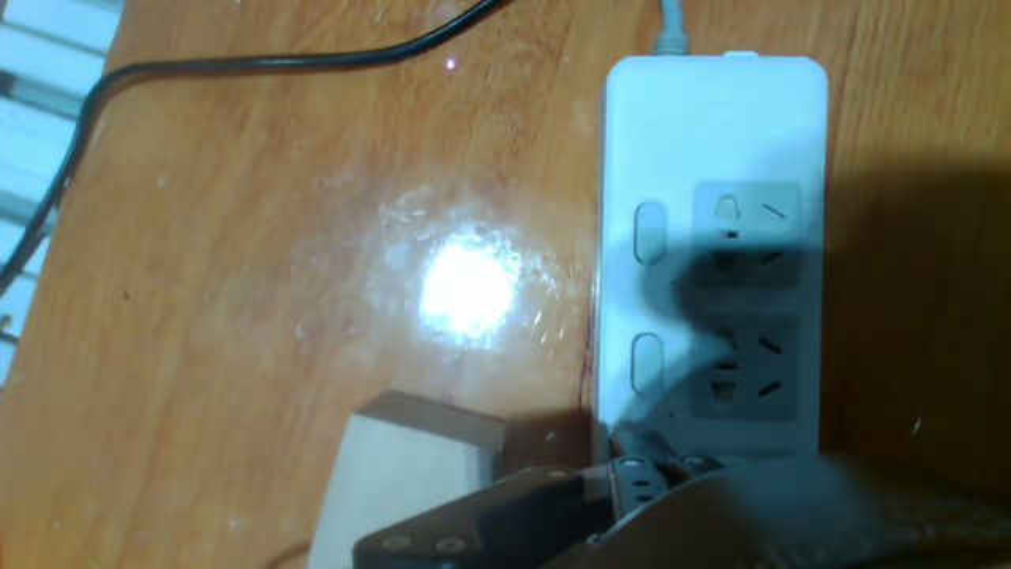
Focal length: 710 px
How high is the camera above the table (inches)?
10.4 inches
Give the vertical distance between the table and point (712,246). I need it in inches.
2.1 inches
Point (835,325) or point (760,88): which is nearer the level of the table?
Point (835,325)
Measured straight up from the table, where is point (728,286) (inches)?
2.1 inches
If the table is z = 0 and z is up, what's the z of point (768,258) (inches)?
2.1 inches
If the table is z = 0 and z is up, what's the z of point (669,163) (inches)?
1.9 inches
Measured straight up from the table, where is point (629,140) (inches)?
1.7 inches
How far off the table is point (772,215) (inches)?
2.1 inches
